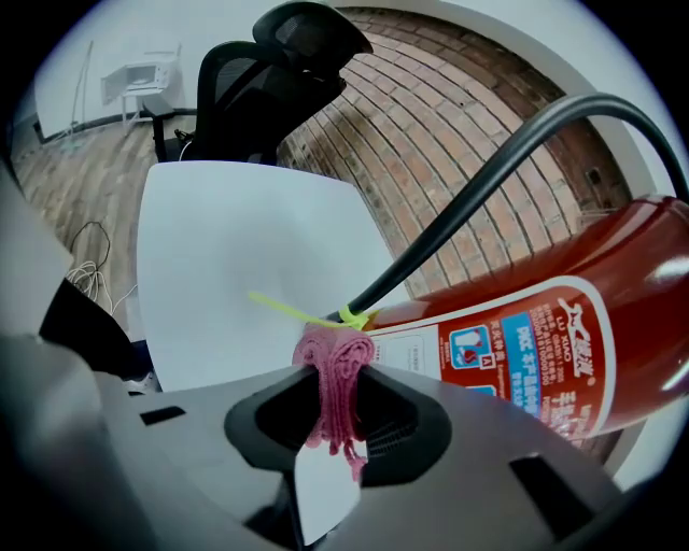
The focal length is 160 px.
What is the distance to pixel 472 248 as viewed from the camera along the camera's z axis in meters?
0.351

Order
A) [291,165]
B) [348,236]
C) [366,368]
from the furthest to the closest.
[291,165] > [348,236] > [366,368]

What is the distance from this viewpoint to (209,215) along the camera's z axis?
22.8 centimetres

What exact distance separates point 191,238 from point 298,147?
88.5 cm

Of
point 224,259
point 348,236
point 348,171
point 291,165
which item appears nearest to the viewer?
point 224,259

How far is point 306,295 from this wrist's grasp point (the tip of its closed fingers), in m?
0.197

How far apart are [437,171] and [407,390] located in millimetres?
525

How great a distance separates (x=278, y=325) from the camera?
0.813 feet

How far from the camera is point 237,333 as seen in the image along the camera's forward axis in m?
0.208

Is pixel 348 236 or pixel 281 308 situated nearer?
pixel 281 308

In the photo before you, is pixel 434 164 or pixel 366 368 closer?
pixel 366 368

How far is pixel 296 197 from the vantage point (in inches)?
14.21

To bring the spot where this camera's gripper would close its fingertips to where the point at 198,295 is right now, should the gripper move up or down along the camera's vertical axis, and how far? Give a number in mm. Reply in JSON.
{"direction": "up", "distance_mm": 36}

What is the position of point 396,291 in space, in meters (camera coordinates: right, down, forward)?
(0.171, 0.022, 0.472)

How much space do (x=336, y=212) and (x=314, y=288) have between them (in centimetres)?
24.4

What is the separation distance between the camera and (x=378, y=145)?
1.493ft

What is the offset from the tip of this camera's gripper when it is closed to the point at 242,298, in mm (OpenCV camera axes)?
(-142, -30, 122)

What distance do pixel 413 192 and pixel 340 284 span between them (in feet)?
1.185

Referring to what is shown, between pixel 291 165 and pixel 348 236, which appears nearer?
pixel 348 236

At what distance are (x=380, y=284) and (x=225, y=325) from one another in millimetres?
220

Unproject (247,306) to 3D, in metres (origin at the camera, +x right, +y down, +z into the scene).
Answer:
(-0.142, 0.034, 0.229)

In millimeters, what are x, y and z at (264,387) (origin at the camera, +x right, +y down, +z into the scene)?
(-36, 50, 66)

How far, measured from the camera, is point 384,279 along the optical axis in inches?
4.40

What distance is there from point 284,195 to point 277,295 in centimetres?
24.1

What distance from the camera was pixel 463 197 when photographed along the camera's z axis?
6.3 centimetres

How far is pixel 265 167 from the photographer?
0.333m

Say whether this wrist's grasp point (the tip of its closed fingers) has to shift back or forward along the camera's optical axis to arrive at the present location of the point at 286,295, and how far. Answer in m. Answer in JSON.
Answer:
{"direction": "forward", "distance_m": 0.166}
